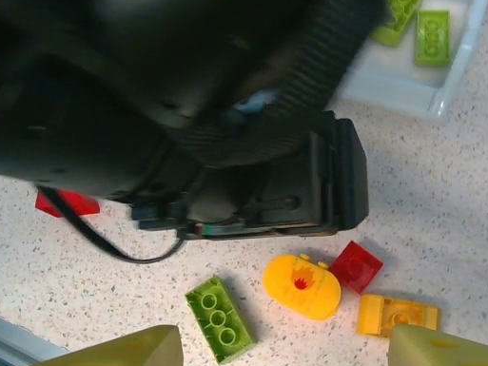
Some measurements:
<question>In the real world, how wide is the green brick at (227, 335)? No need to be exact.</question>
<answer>3 cm</answer>
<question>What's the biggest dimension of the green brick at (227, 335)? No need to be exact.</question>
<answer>6 cm</answer>
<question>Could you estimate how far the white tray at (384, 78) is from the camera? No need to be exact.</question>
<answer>33 cm</answer>
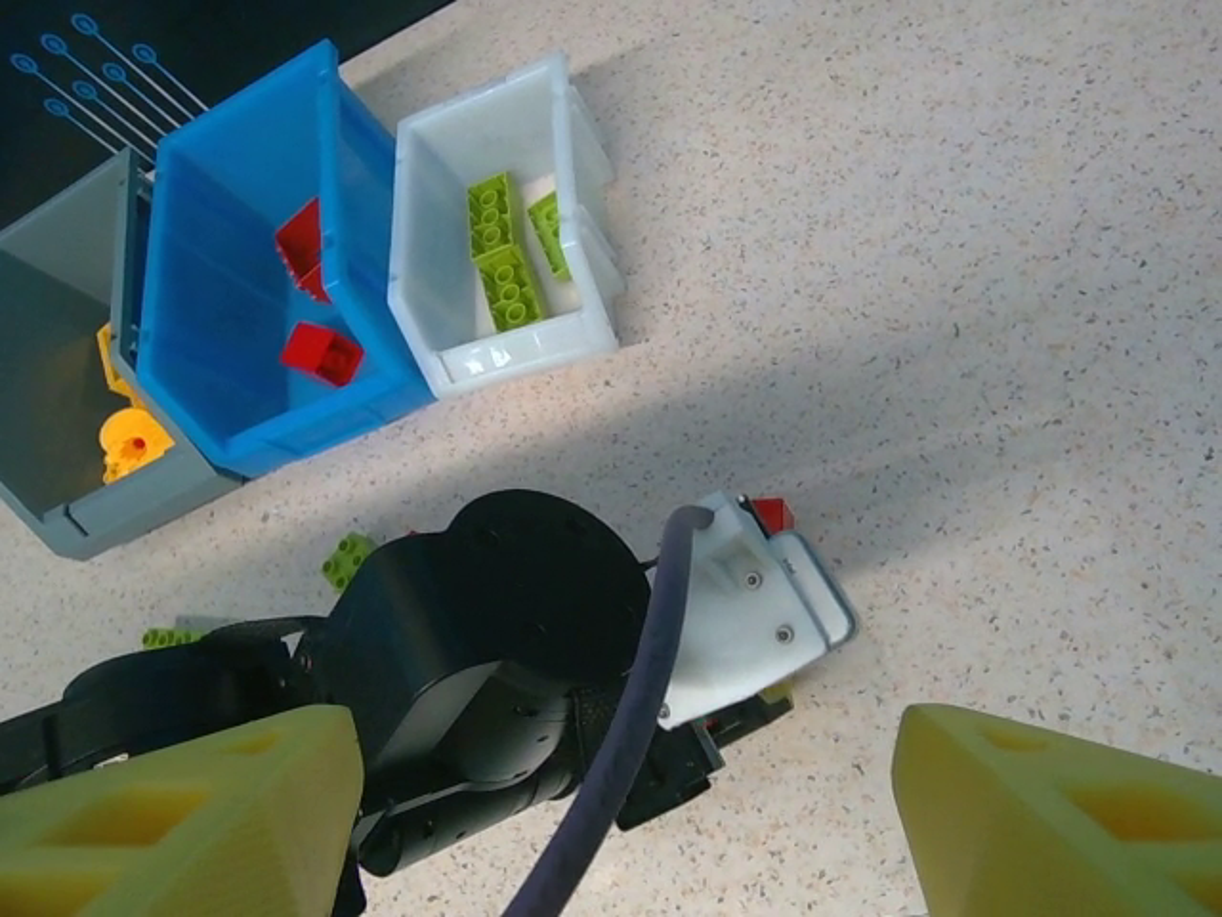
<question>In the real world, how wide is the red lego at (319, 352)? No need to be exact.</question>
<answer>3 cm</answer>
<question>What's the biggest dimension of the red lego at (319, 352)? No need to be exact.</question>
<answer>5 cm</answer>
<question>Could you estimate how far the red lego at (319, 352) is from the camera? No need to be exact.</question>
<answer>50 cm</answer>
